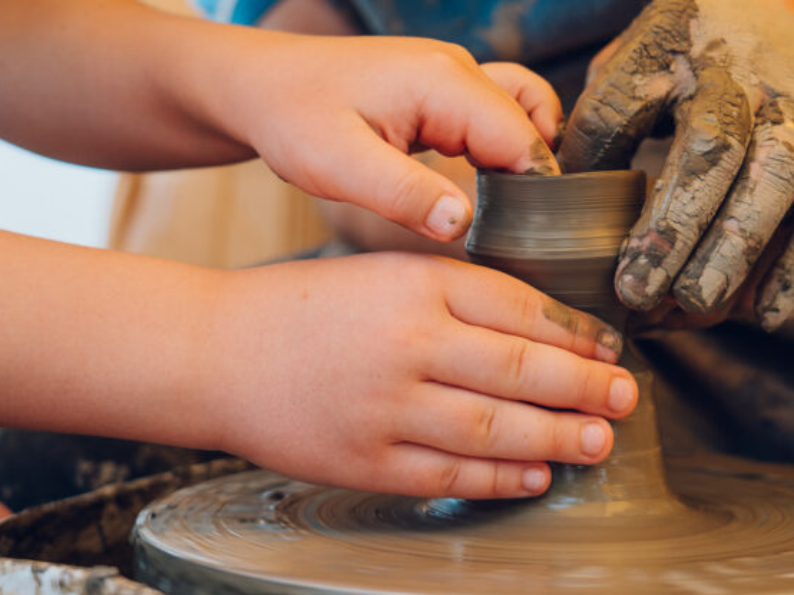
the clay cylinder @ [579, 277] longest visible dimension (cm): 11.5
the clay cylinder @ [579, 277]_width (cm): 5.0
